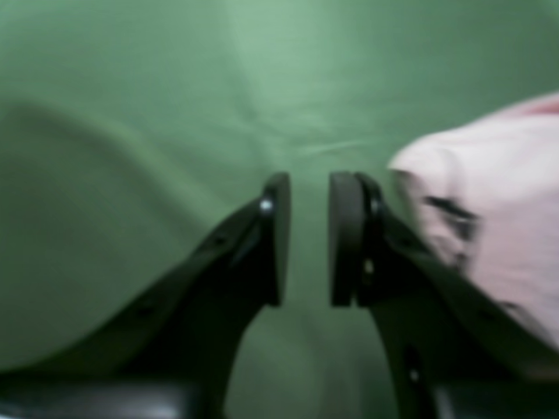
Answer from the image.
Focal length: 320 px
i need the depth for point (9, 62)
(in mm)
Approximately 324 mm.
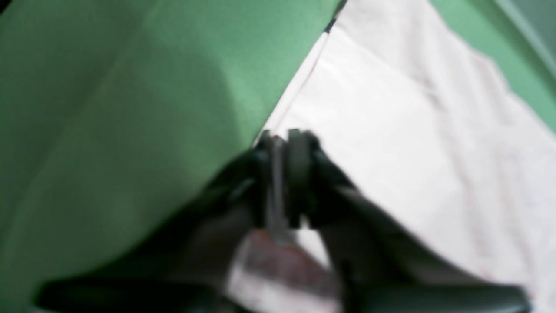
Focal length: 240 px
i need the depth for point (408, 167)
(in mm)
Approximately 242 mm.
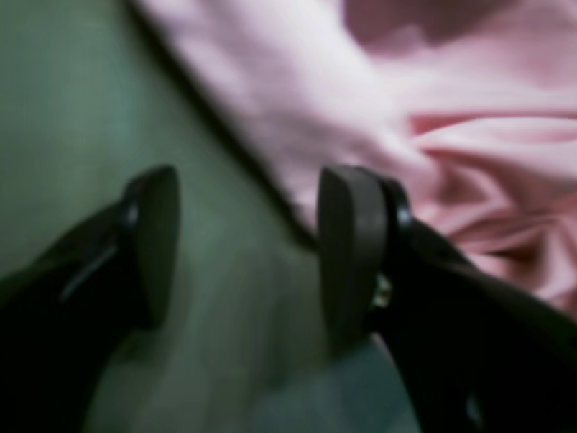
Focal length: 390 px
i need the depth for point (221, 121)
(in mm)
Approximately 138 mm.
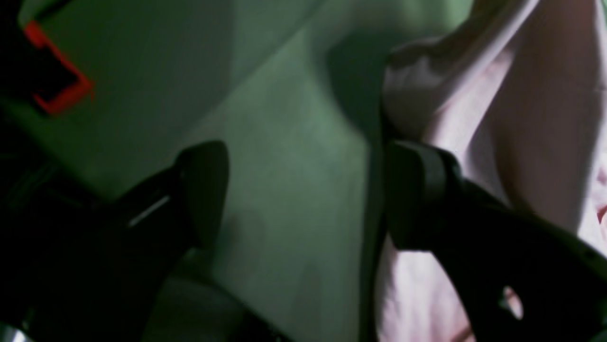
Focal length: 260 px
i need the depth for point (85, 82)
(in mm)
Approximately 155 mm.
